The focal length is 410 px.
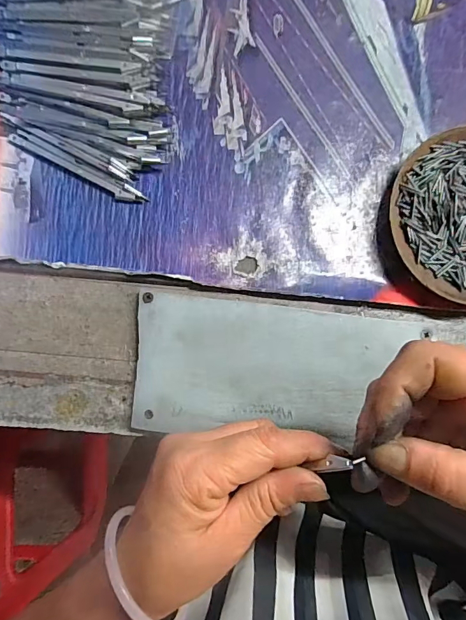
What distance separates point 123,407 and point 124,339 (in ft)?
0.15

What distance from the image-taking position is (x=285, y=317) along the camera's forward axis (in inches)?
11.08

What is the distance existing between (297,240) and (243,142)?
77mm

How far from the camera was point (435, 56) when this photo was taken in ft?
1.04

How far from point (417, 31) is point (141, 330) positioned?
11.22 inches

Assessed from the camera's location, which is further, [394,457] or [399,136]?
[399,136]

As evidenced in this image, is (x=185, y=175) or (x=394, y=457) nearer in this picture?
(x=394, y=457)

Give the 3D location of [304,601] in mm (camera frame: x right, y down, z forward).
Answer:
(50, 205, 265)

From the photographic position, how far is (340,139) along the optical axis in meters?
0.31

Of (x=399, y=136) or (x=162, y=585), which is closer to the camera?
(x=162, y=585)

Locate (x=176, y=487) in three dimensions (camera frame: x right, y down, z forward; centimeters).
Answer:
(-2.5, 8.0, 17.4)

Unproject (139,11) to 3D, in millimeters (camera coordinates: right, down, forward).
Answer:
(-58, -182, 283)

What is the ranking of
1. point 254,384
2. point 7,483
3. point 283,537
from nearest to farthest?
point 254,384 → point 283,537 → point 7,483

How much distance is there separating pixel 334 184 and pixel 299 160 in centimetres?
3.0

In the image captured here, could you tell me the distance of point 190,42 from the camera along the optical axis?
12.26 inches

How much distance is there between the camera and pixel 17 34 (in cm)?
27.7

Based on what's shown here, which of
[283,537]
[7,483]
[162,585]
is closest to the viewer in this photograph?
[162,585]

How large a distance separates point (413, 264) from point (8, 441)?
0.47 meters

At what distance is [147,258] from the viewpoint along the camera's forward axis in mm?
287

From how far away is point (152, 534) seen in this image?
175 millimetres

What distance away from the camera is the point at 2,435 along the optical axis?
46.3 cm

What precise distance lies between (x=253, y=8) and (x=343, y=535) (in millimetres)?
407

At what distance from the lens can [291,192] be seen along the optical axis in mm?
300
